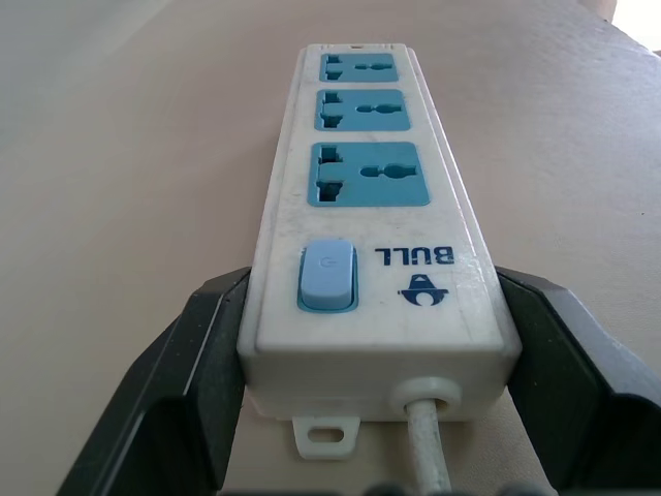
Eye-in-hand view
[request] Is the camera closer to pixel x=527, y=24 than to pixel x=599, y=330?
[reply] no
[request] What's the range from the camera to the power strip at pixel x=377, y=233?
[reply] 10.1 cm
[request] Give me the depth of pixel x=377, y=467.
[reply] 9.4 cm
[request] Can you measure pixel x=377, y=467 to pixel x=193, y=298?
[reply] 5.8 cm
